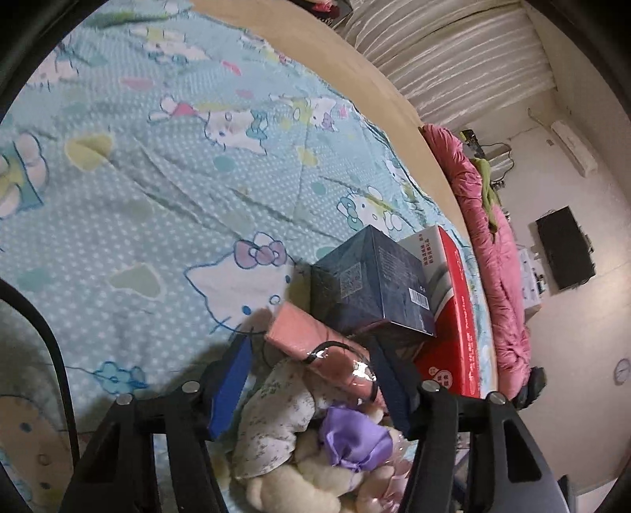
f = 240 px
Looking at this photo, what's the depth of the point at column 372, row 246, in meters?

Approx. 0.155 m.

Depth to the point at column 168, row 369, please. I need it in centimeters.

Approx. 9.7 cm.

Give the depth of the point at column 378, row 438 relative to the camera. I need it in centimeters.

Approx. 11.4 cm.

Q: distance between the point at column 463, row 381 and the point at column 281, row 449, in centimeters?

Approx. 13.4 cm.

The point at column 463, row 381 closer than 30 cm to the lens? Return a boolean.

True

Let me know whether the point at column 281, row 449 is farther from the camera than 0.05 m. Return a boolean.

True

